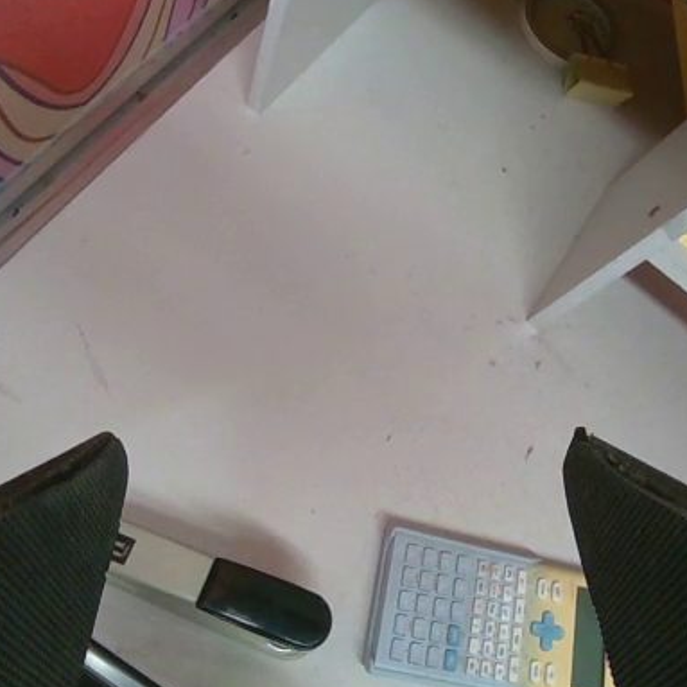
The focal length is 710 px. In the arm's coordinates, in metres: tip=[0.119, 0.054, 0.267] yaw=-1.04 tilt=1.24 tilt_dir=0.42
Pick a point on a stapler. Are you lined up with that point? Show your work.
Stapler: at (228, 600)
Spot straight below the gripper: (207, 552)
Gap right in the picture: about 0.006 m
Gap up in the picture: about -0.025 m
Picture right, in the arm's axes = (cos(yaw), sin(yaw)) = (cos(-1.04), sin(-1.04)) = (0.506, -0.862)
Picture up, in the arm's axes = (-sin(yaw), cos(yaw)) = (0.862, 0.506)
Move = gap right * picture right + gap up * picture up = 0.006 * (0.506, -0.862) + (-0.025) * (0.862, 0.506) = (-0.019, -0.018) m
Target = tip + move = (0.119, 0.054) + (-0.019, -0.018) = (0.100, 0.036) m
Distance to move = sqrt((-0.019)^2 + (-0.018)^2) = 0.026 m
Lined up (within 0.02 m)? 0.026 >= 0.02, so no
